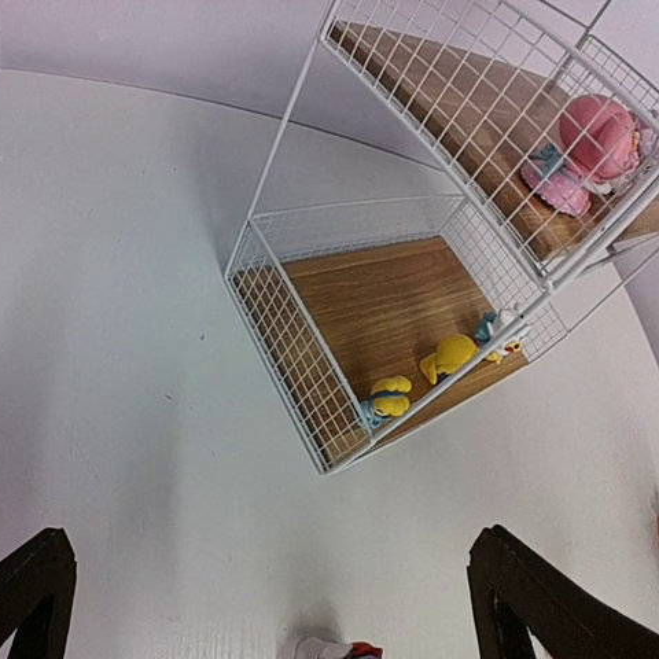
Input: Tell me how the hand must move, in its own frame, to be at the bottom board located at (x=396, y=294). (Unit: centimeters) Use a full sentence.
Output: Go 12.4 centimeters to the right, 8.6 centimeters down and 37.4 centimeters forward.
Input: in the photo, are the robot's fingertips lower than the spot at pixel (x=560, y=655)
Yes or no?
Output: No.
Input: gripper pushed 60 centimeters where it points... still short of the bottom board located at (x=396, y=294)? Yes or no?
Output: No.
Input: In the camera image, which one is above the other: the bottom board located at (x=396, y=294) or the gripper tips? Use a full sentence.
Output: The bottom board located at (x=396, y=294) appears above the gripper tips in the camera image.
